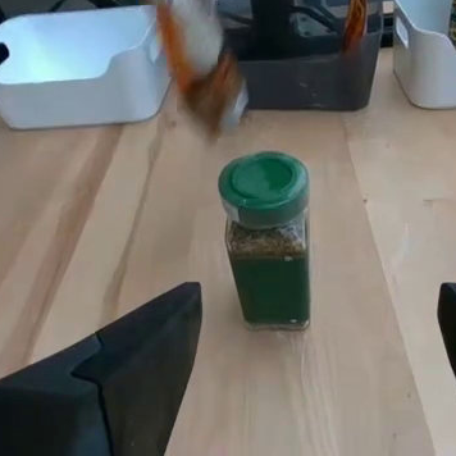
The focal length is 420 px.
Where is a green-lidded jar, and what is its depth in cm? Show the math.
Position in the image: (263, 179)
Edges: (225, 241), (309, 239)
Apparent span = sqrt((309 - 225)^2 + (241 - 239)^2) = 84 px
Real span: about 4.2 cm
Distance from the camera = focal length * real span / apparent span = 420 * 4.2 / 84 = 21.0 cm
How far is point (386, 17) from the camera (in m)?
0.563
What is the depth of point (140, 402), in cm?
7.2
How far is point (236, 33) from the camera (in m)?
0.474
